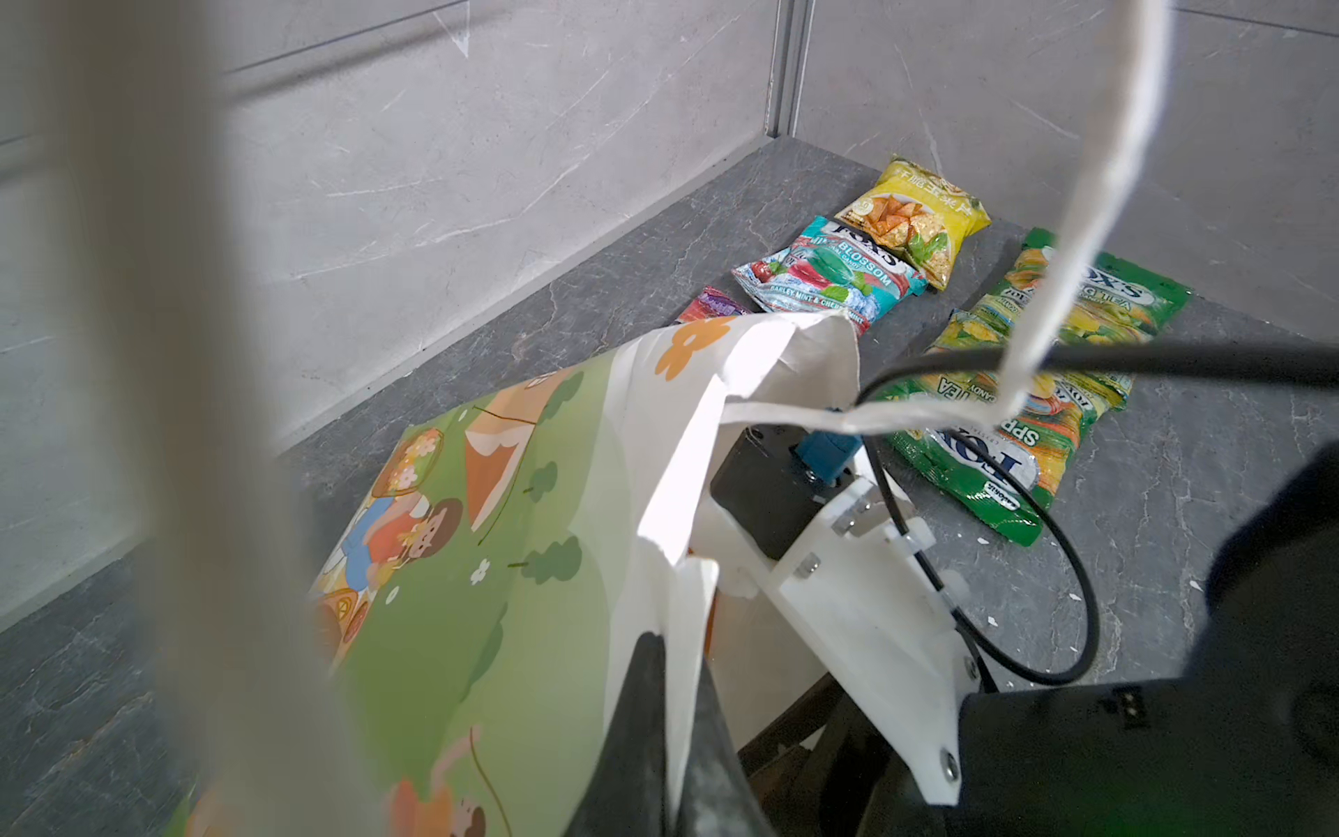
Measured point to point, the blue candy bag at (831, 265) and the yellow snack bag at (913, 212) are 4.3 inches apart.
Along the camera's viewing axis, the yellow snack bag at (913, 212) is 18.7 inches out.
